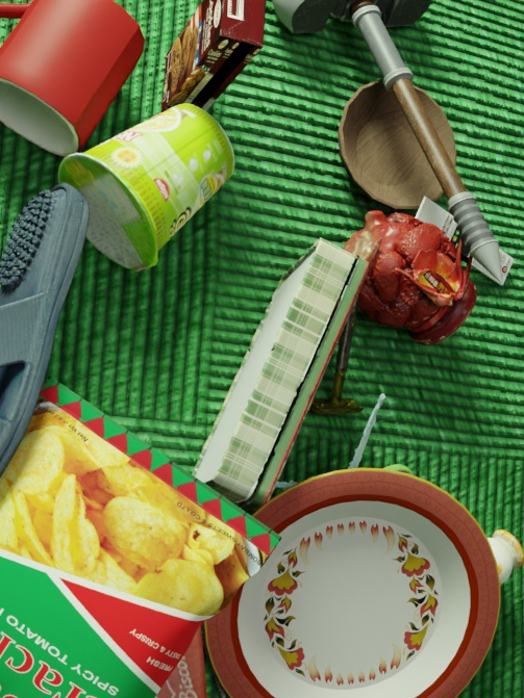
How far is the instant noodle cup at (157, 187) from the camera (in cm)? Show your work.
Opposite edges: (88, 224), (234, 151)
Actual size across the view ≈ 12.3 cm
Size in the image = √((234 - 88)² + (224 - 151)²) = 163 px
Focal length ≈ 960 px
Depth = focal length × actual size / size in the image = 960 × 12.3 / 163 = 72.4 cm
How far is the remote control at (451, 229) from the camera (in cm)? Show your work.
Opposite edges: (417, 207), (509, 273)
Actual size across the view ≈ 10.1 cm
Size in the image = √((509 - 417)² + (273 - 207)²) = 113 px
Depth = focal length × actual size / size in the image = 960 × 10.1 / 113 = 85.8 cm
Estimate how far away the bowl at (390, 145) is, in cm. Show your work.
Opposite edges: (381, 81), (381, 203)
Actual size across the view ≈ 10.7 cm
Size in the image = 203 - 81 = 122 px
Depth = focal length × actual size / size in the image = 960 × 10.7 / 122 = 84.2 cm
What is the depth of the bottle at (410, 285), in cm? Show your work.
Opposite edges: (345, 244), (474, 305)
Actual size across the view ≈ 11.8 cm
Size in the image = √((474 - 345)² + (305 - 244)²) = 143 px
Depth = focal length × actual size / size in the image = 960 × 11.8 / 143 = 79.2 cm
